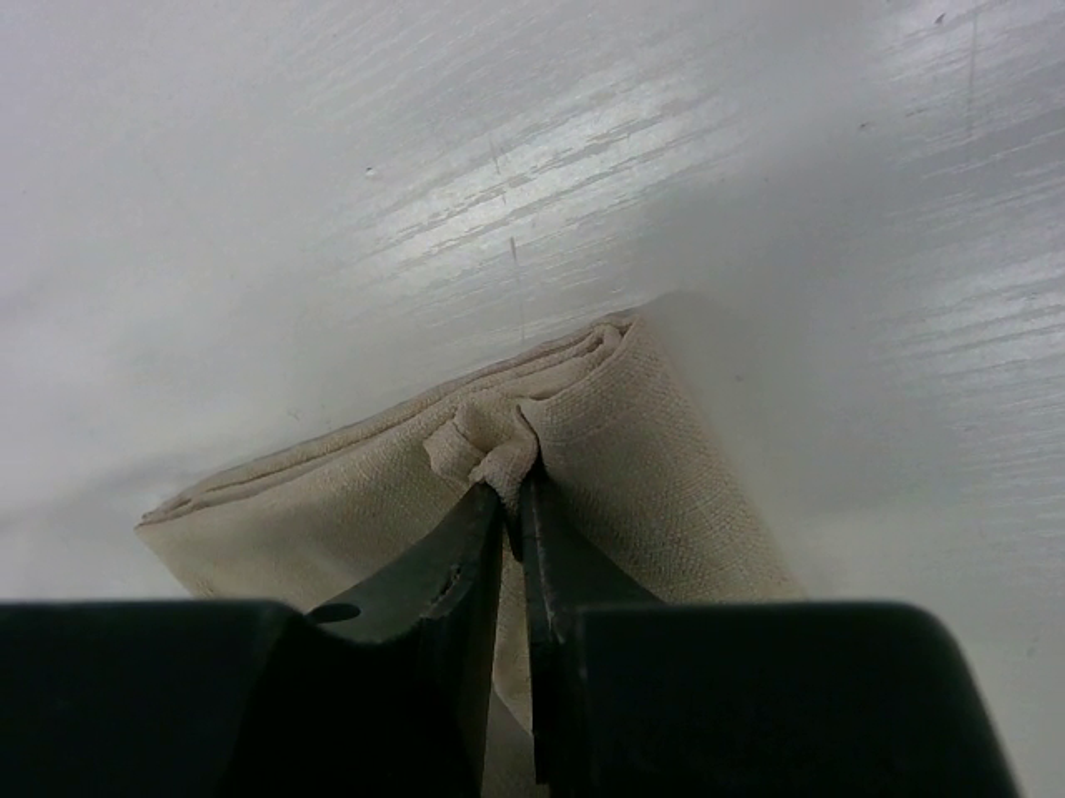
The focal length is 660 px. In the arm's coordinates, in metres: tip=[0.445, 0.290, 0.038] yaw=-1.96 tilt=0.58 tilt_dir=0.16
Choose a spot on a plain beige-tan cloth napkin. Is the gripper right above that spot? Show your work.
Plain beige-tan cloth napkin: at (293, 524)
Going straight down, the gripper lands at: (524, 473)
Error right in the picture: about -0.063 m
Error up in the picture: about -0.021 m
Picture right, in the arm's axes = (cos(yaw), sin(yaw)) = (cos(-1.96), sin(-1.96)) = (-0.379, -0.925)
Picture up, in the arm's axes = (-sin(yaw), cos(yaw)) = (0.925, -0.379)
Move = error right * picture right + error up * picture up = -0.063 * (-0.379, -0.925) + (-0.021) * (0.925, -0.379) = (0.004, 0.066) m
Goal = tip + move = (0.445, 0.290) + (0.004, 0.066) = (0.449, 0.356) m
Length of the move = sqrt(0.004^2 + 0.066^2) = 0.066 m
Lined up (within 0.02 m)? 0.066 >= 0.02, so no
